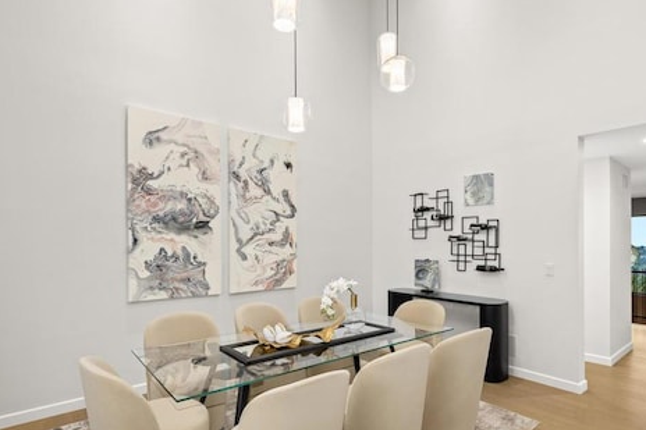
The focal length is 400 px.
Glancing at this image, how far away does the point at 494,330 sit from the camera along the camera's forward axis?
385cm

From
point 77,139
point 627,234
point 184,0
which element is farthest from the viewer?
point 627,234

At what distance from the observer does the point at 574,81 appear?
374 cm

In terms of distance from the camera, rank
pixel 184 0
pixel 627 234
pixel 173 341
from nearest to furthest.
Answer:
pixel 173 341 < pixel 184 0 < pixel 627 234

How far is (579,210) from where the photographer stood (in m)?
3.67

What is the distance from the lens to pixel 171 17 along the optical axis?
157 inches

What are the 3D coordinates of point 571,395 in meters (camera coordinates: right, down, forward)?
(2.26, 1.65, 3.48)

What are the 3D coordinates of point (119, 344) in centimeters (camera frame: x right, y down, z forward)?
(-180, 115, 351)

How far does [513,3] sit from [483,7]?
347mm

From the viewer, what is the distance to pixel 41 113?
3.27 metres

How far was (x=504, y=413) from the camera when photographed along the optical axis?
3088 millimetres

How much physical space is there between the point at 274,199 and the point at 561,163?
292 cm

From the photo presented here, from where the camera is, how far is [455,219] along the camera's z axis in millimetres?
4617

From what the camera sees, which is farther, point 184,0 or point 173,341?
point 184,0

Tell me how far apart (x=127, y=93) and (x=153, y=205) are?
102 centimetres

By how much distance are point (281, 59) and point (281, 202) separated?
167 centimetres

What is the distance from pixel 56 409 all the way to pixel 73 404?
0.12 metres

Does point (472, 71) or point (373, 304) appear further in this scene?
point (373, 304)

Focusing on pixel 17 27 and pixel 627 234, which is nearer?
pixel 17 27

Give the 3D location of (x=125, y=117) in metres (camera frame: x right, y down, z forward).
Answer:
(-1.75, -0.86, 3.65)

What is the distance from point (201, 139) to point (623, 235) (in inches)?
200

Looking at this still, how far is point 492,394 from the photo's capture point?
139 inches

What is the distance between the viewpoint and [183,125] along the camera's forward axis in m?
3.91
